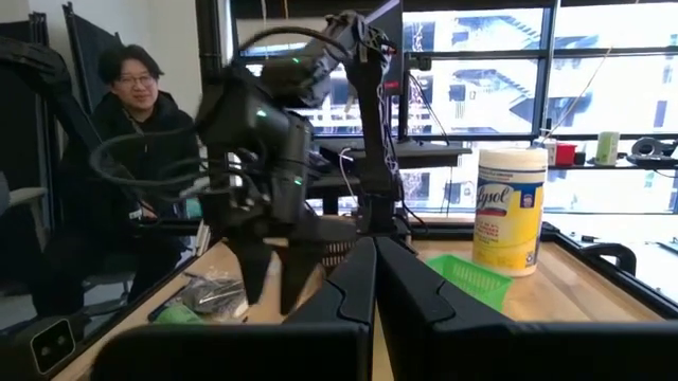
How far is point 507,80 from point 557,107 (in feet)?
1.82

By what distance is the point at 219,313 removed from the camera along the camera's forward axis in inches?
18.55

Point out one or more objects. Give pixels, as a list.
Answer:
- person (139, 159)

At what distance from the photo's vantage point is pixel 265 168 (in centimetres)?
34.7

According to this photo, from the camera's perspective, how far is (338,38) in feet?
1.52

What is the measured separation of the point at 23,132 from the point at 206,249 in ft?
7.49

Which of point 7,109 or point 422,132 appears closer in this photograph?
point 7,109

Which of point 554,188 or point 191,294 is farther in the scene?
point 554,188

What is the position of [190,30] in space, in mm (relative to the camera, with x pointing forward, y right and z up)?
(2797, -1272, 1318)

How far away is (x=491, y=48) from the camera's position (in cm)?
335.8

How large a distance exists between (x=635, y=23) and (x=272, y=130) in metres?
4.20

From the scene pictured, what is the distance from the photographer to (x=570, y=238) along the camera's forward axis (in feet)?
2.26

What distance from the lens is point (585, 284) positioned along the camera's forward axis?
0.54 m

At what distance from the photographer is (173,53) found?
283.0cm

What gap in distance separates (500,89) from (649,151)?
1429 mm

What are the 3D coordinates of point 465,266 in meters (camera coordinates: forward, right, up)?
(0.499, 0.174, -0.109)

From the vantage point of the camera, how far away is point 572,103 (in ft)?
10.98

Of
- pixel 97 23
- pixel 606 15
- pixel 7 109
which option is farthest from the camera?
pixel 606 15
